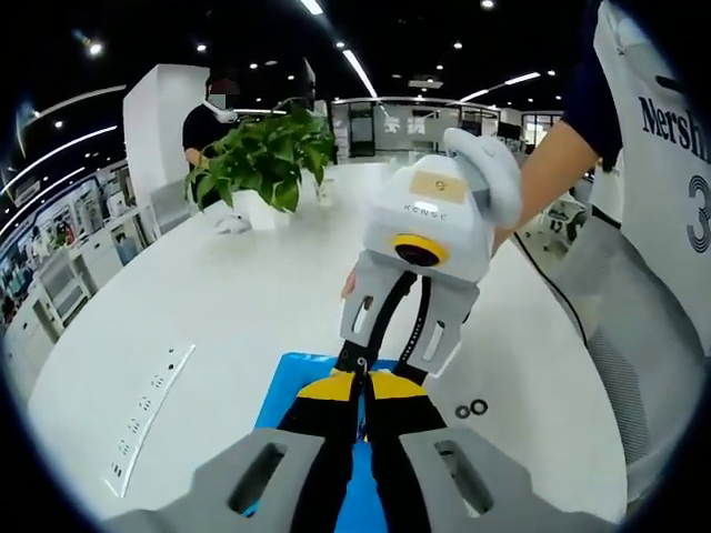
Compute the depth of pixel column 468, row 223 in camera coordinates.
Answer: Its depth is about 92mm.
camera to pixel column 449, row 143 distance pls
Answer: 112mm.
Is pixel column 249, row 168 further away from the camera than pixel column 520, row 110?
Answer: No.
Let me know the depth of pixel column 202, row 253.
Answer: It's roughly 519mm from the lens.
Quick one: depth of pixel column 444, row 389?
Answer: 211mm from the camera.
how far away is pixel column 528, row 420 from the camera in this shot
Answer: I'd estimate 154mm.
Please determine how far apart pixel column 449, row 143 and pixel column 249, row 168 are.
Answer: Approximately 462mm.
